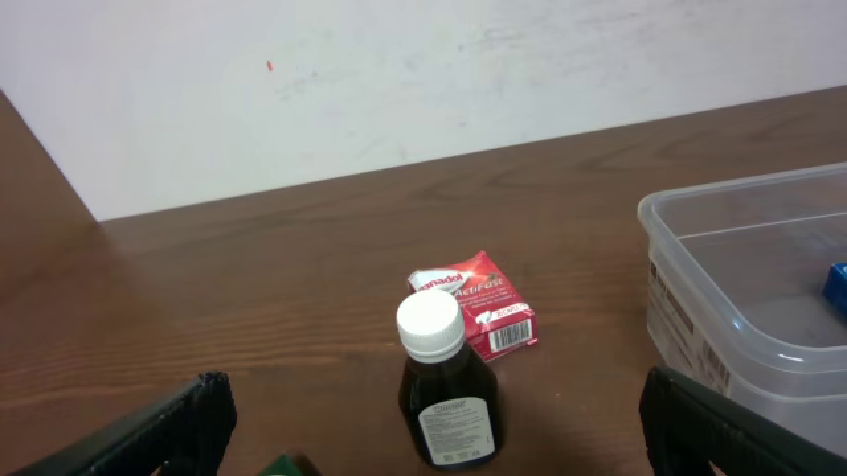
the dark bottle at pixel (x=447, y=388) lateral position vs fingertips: Right by 11 mm.
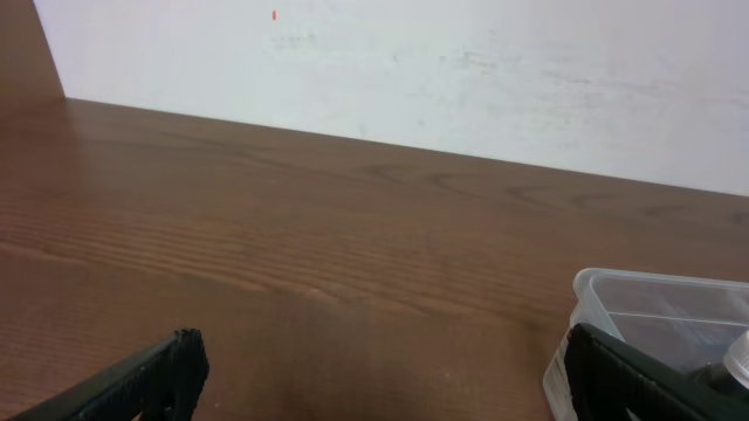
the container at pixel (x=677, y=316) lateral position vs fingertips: Right by 208 mm.
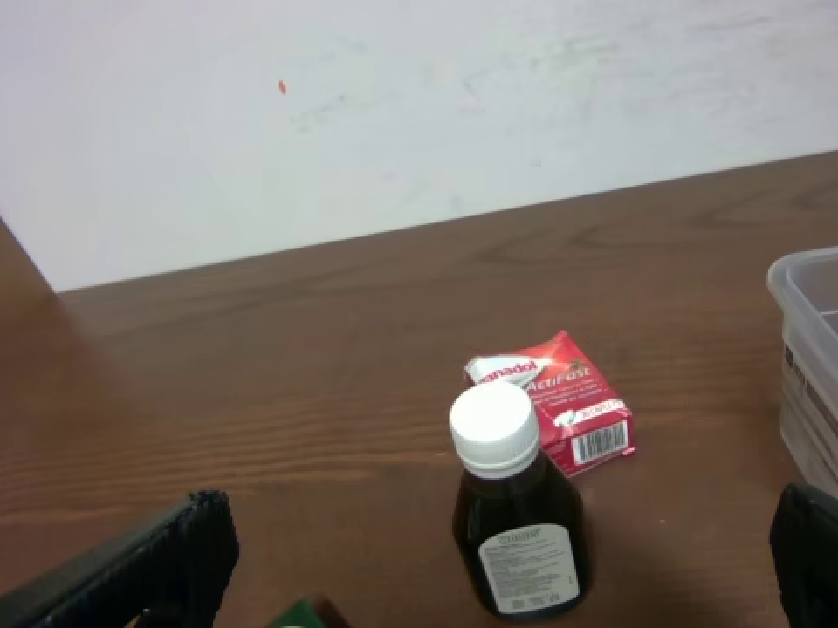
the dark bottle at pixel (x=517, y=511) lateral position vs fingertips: Right by 11 mm.
